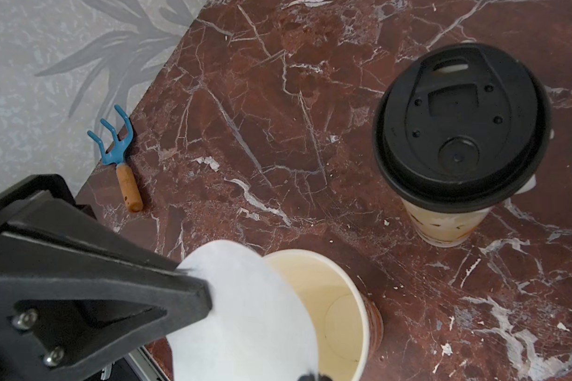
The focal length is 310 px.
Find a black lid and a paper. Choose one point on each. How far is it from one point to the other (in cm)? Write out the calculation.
Black lid: at (464, 107), depth ≈ 16.5 cm
Paper: at (243, 354), depth ≈ 12.5 cm
Offset in the image plane ≈ 14.9 cm
Depth offset = 16.5 − 12.5 = 4.0 cm
Distance = √(offset in the image plane² + depth offset²) = √(14.9² + 4.0²) = 15.4 cm
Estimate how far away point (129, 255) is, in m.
0.126
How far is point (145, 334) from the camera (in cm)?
13.0
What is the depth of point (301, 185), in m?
0.397
